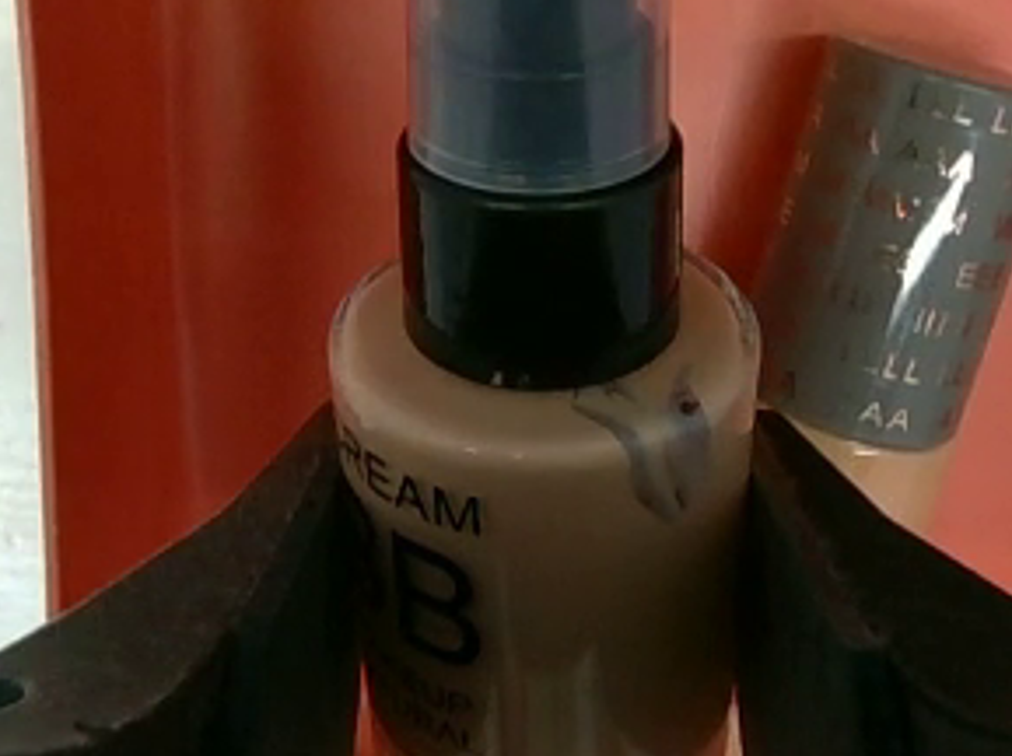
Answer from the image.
To drag a selection box from the center of the tan foundation bottle seen at <548, 372> to the center of the grey cap seen at <919, 166> in top-origin pixel coordinates, would the y displacement be negative or positive?
Options: positive | negative
Answer:
negative
Should the camera swing left or right to carry the grey cap seen at <919, 166> away from the centre of the view?
Options: left | right
Answer:
left
Seen from the camera, does reaching the grey cap seen at <919, 166> from its right put the hand between the tan foundation bottle seen at <548, 372> and the grey cap seen at <919, 166>?
Options: no | yes
Answer:
no
